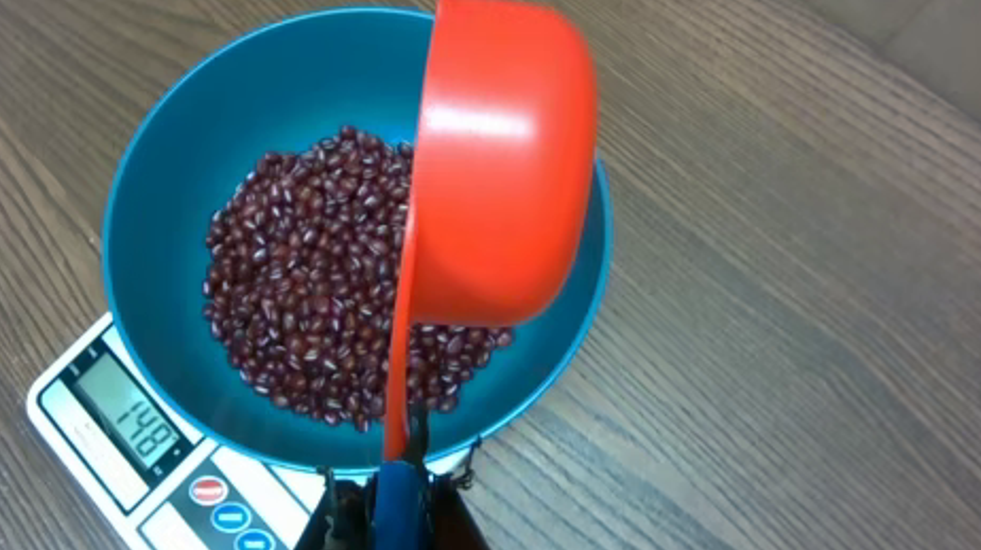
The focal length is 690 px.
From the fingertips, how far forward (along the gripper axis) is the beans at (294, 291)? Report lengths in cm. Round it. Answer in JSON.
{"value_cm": 16}
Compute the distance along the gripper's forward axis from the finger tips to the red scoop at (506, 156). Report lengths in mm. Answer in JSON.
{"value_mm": 38}
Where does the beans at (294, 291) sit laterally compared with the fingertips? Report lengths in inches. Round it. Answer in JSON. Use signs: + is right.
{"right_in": -2}
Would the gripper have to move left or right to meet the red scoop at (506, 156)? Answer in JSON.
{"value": "right"}
